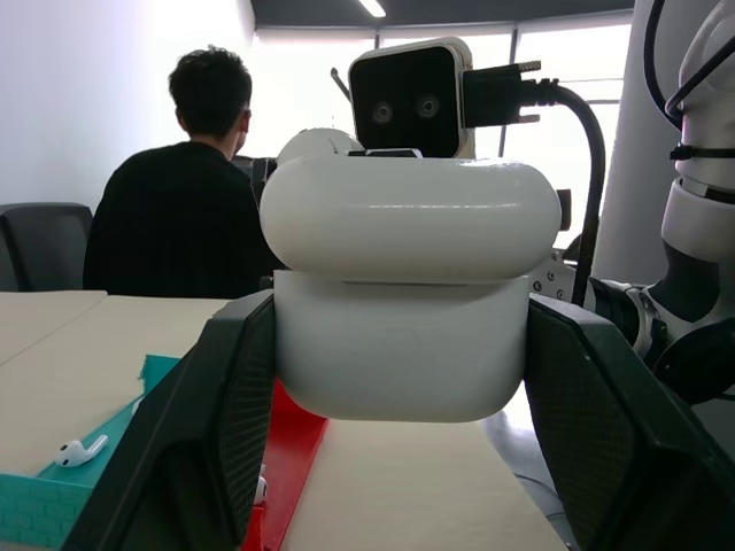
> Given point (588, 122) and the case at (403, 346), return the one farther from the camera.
point (588, 122)
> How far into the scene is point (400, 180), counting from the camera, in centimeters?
7.7
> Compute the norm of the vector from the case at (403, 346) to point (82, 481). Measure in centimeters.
31.3
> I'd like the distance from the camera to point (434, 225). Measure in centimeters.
7.5
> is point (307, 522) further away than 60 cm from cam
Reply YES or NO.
NO
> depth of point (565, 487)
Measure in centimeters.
7.3
